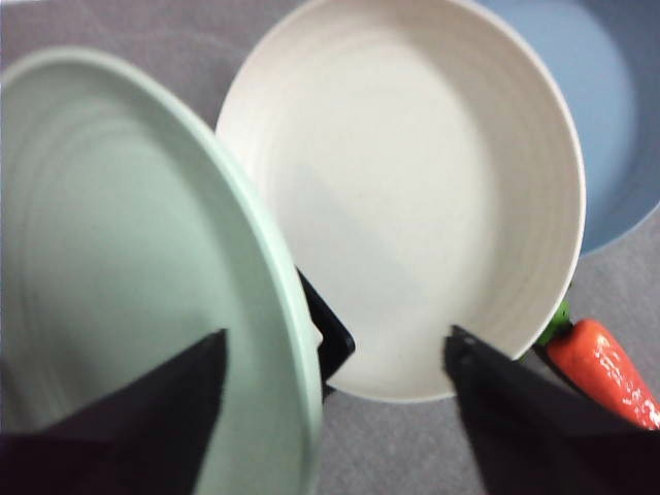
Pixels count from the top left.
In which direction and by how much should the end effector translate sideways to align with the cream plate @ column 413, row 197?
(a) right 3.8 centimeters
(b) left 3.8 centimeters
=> a
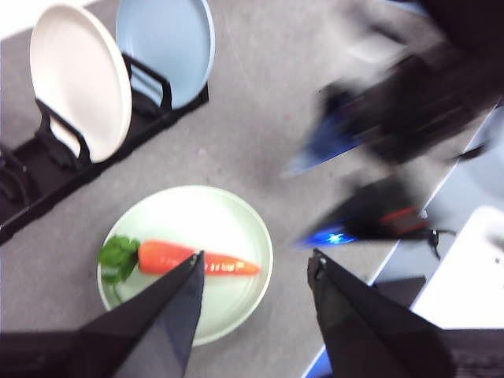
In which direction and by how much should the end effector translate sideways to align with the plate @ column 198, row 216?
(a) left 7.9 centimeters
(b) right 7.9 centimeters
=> a
